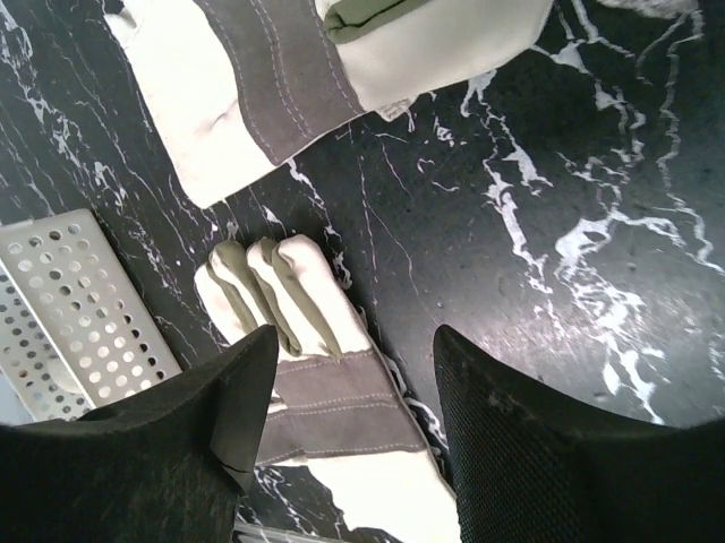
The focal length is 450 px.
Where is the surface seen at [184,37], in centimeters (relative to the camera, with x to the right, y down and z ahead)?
(-9.9, -13.2, 24.3)

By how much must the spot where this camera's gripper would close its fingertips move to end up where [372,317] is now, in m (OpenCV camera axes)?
(0.008, 0.005, 0.118)

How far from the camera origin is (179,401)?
8.2 centimetres

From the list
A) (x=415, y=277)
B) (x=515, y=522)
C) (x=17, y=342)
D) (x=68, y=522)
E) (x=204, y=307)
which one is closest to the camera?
(x=68, y=522)

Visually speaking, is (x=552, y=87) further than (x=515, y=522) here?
Yes

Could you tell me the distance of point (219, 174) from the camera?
0.275m

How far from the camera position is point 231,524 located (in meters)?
0.098

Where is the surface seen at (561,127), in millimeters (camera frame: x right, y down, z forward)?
(77, -58, 171)

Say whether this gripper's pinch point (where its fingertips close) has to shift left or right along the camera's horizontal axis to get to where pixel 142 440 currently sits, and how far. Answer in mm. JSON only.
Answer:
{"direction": "left", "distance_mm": 27}

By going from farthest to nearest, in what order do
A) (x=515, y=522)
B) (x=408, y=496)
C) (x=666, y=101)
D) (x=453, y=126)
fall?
(x=408, y=496) → (x=453, y=126) → (x=666, y=101) → (x=515, y=522)

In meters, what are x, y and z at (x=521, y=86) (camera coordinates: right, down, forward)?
(0.062, -0.074, 0.173)

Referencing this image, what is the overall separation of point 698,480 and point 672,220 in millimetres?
157

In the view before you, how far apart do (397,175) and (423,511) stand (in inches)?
9.33

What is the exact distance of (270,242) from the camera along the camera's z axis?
272 mm

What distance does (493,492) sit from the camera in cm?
8.4

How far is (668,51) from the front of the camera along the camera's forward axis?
0.145 metres

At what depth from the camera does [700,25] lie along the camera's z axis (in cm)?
13.9

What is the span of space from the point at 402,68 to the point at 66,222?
1.103ft

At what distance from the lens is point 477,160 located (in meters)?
0.194

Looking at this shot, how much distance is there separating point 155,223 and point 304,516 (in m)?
0.302

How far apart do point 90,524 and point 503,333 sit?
199mm

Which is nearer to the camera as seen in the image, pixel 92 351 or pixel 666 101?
pixel 666 101

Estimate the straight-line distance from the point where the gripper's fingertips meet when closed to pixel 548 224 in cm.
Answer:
10.0

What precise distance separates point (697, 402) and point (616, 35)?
151mm

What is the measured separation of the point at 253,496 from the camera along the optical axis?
1.528ft

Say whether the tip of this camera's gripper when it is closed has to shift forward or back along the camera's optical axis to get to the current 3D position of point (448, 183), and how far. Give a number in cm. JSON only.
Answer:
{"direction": "forward", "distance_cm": 5.7}

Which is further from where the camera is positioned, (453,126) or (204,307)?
(204,307)
